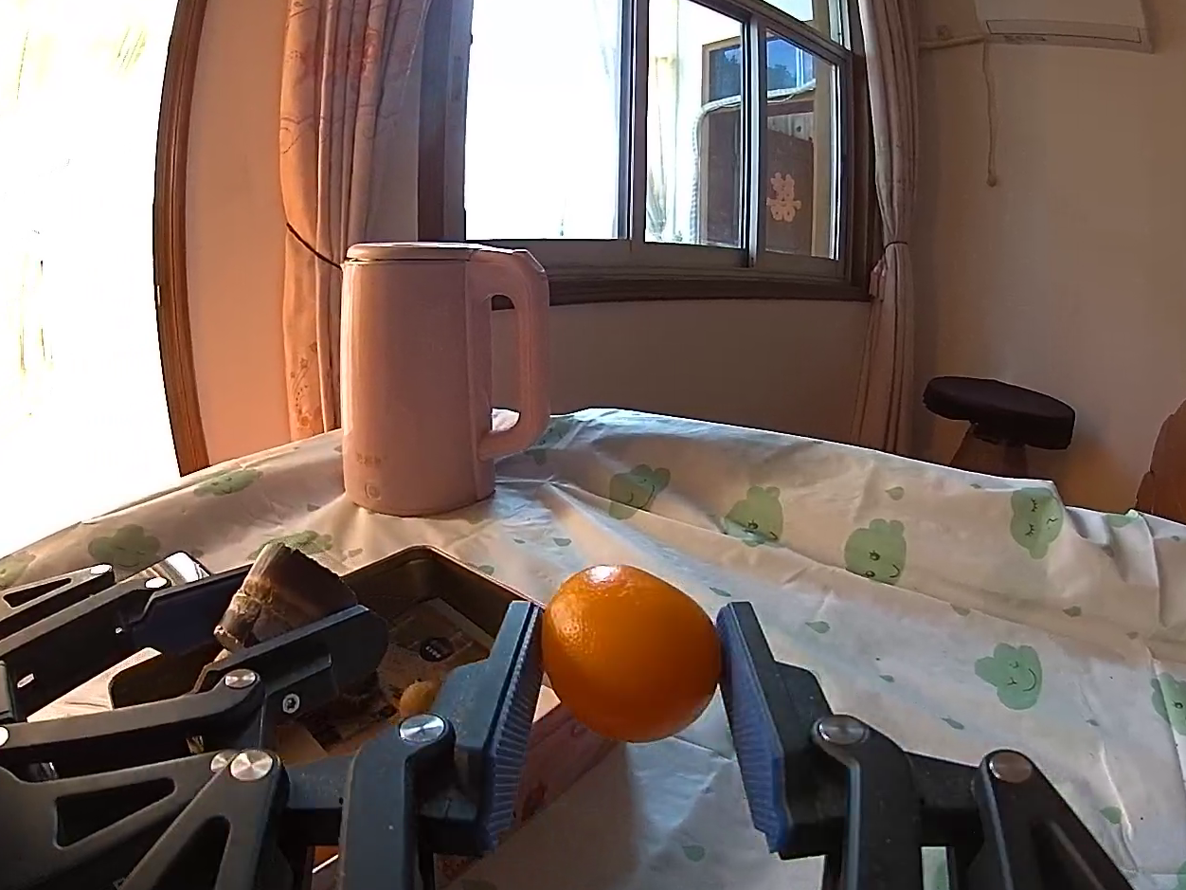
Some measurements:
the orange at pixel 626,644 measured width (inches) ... 1.5
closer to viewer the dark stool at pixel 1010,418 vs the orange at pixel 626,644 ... orange
